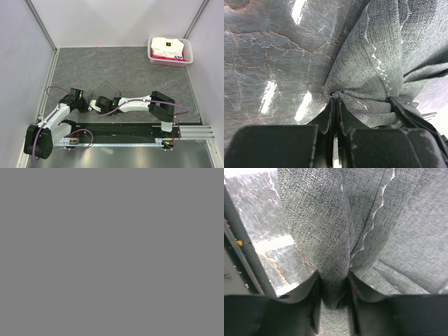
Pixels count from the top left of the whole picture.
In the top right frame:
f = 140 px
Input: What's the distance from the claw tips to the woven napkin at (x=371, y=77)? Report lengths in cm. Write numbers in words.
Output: Five centimetres.
